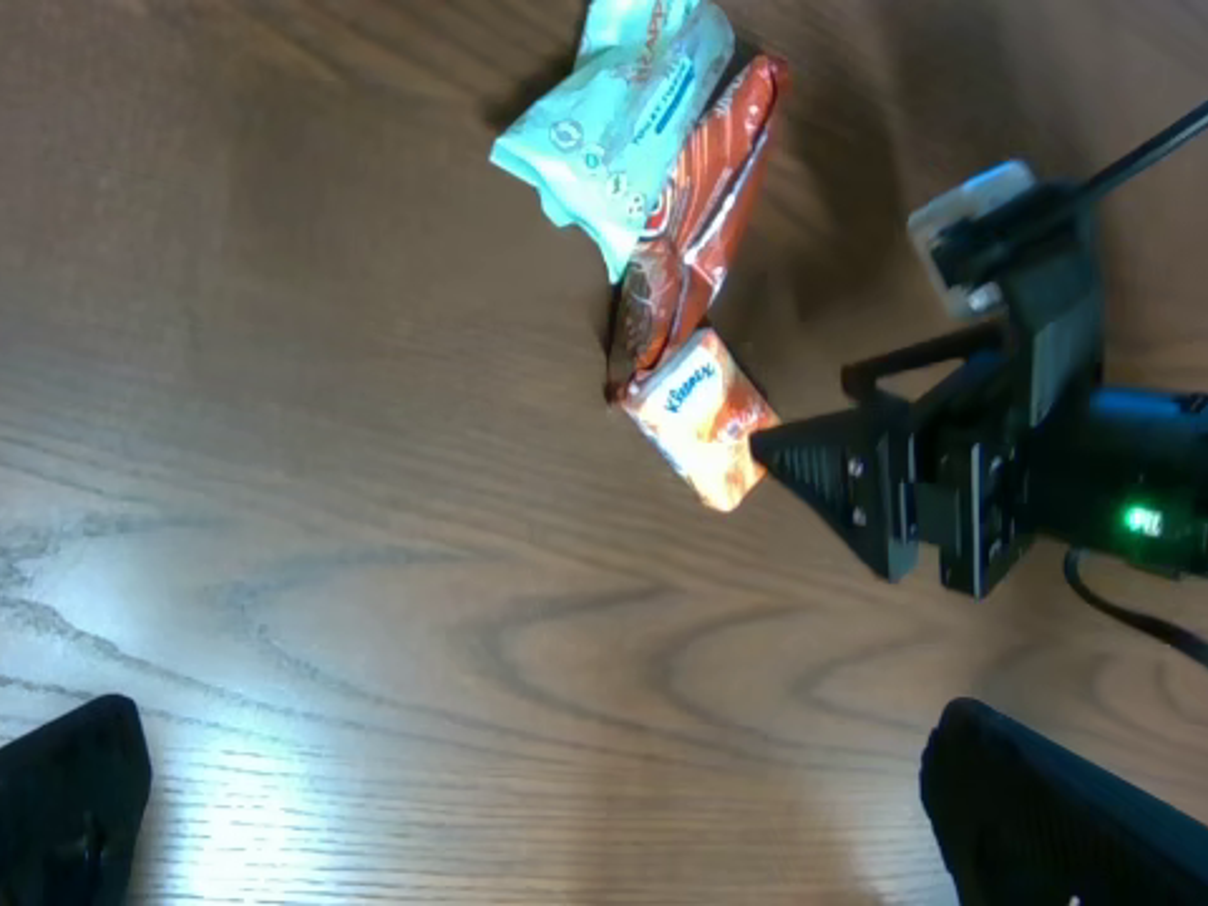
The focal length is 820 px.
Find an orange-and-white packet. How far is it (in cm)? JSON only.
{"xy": [695, 406], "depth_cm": 37.1}
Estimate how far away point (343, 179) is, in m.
0.337
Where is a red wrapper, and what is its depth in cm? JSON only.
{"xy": [695, 225], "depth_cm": 36.8}
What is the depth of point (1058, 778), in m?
0.072
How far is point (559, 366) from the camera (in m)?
0.381
